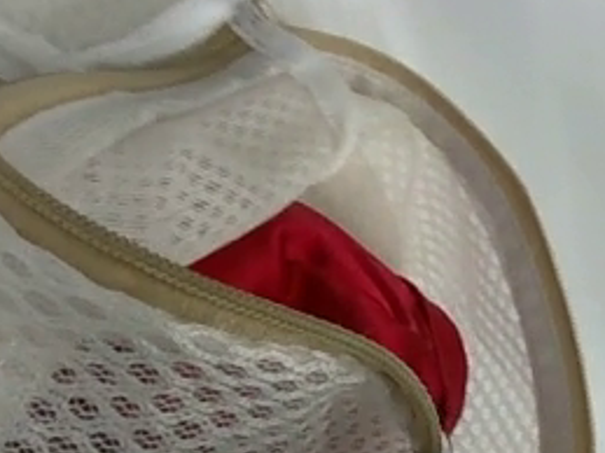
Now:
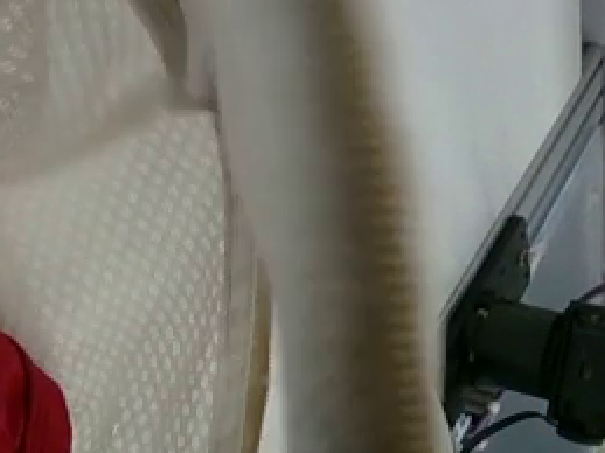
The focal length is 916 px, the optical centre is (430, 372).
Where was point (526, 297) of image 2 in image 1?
out of view
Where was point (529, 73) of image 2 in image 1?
out of view
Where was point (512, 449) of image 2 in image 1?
out of view
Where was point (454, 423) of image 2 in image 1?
out of view
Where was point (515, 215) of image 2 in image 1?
out of view
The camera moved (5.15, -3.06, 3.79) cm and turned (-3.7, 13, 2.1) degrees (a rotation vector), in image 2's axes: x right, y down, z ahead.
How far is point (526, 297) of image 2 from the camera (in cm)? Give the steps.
Match in image 1: out of view, so can't triangulate
Estimated depth ≈ 76.6 cm
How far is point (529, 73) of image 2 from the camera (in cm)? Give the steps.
Match in image 1: out of view, so can't triangulate
Estimated depth ≈ 65.1 cm
